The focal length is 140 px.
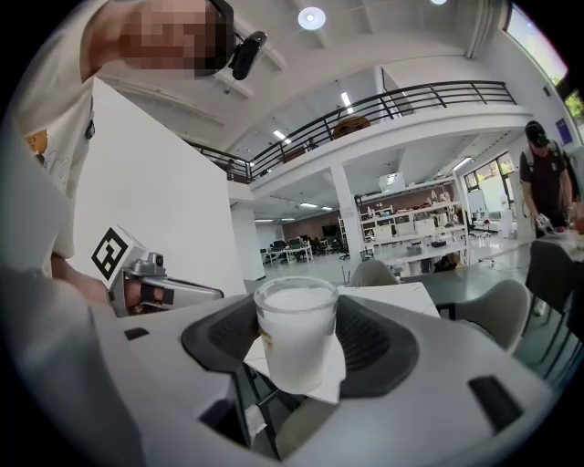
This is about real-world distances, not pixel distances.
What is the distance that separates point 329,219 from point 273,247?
122.55 inches

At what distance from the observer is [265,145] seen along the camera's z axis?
20.207 ft

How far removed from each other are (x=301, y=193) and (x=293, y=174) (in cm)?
182.6

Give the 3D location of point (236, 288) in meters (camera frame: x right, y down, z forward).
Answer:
(-0.582, 0.586, 1.278)

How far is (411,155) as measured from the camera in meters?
2.42

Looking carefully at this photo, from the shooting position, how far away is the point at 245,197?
3.57 meters

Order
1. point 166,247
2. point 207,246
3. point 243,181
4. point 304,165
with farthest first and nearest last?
point 243,181 → point 304,165 → point 207,246 → point 166,247

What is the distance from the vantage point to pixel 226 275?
1.22 m

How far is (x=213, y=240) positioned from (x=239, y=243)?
3677 millimetres

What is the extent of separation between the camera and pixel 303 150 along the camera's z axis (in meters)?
3.12

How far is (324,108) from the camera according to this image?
4364 mm

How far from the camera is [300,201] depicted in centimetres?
553.9

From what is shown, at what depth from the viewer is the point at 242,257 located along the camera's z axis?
183.51 inches

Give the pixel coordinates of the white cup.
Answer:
[295,333]

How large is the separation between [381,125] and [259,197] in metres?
3.21

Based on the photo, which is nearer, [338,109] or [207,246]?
[207,246]

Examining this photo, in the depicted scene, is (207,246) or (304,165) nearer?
(207,246)

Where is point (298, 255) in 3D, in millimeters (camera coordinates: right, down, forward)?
(232, 1268, 6914)
